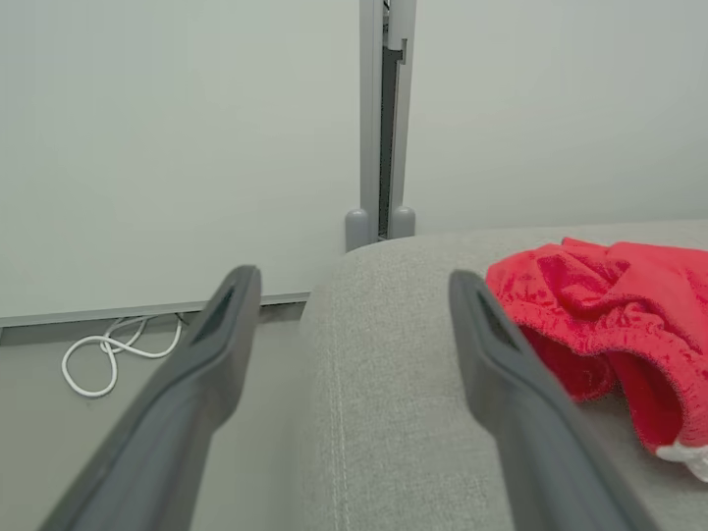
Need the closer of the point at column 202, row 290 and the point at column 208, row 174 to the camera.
point at column 208, row 174
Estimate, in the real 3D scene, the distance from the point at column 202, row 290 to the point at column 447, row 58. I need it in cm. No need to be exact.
54
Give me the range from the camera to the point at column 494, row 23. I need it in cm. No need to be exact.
64
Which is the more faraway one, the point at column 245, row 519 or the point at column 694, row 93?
point at column 694, row 93
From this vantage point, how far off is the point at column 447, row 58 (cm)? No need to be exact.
66
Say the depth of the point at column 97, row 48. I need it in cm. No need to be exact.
60
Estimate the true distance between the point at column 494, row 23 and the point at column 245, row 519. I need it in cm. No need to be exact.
73
